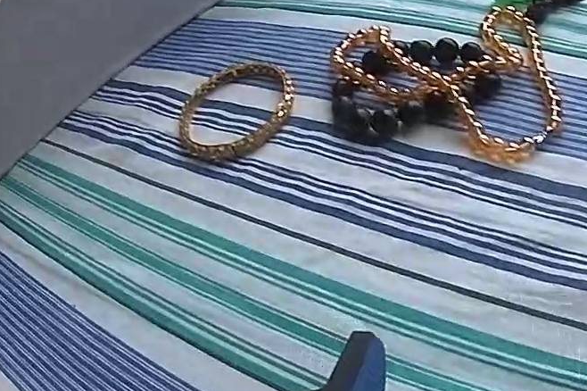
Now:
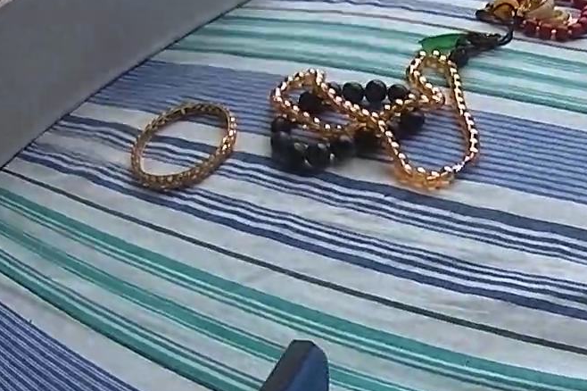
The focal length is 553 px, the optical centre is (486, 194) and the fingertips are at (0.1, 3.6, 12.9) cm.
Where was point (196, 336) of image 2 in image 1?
[252, 325]
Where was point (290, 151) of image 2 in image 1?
[353, 117]
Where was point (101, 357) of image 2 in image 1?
[149, 347]
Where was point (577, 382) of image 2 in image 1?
out of view
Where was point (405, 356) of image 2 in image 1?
[481, 352]
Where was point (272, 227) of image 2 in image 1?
[335, 203]
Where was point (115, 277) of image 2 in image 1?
[165, 258]
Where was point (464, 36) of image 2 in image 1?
out of view
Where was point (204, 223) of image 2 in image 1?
[260, 198]
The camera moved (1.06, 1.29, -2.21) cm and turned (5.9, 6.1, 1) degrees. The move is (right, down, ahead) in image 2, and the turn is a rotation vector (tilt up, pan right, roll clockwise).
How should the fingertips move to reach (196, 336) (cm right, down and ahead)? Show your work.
Same point in image 1: (252, 325)
Lens distortion: too large to triangulate
Estimated depth ≈ 20.3 cm
Right of the camera ≈ -12.1 cm
Down from the camera ≈ 5.9 cm
From the fingertips = (right, down, depth) - fingertips = (-12.1, 5.9, 20.3) - (0.1, 3.6, 12.9) = (-12.2, 2.3, 7.4) cm
Would closing now pinch that exact spot? no
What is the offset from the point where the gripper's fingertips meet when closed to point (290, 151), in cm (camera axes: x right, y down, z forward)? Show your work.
Same point in image 1: (353, 117)
Lens distortion: small
Corrected for the turn = (353, 117) rotated by (-5.9, -6.1, -1) degrees = (289, 176)
Shift in y = 176 - 151 = 25 px
Pixels from centre = 176 - 194 = -18 px
Depth = (focal length · move down - pixels from centre · move ahead) / shift = (553 · 1.29 - (-18) · (-2.21)) / 25 = (713.37 - 39.78) / 25 = 673.59 / 25 = 26.9 cm
Right of the camera ≈ -10.0 cm
Down from the camera ≈ -2.2 cm
From the fingertips = (right, down, depth) - fingertips = (-10.0, -2.2, 26.9) - (0.1, 3.6, 12.9) = (-10.1, -5.8, 14.0) cm
Would closing now pinch that exact spot? no
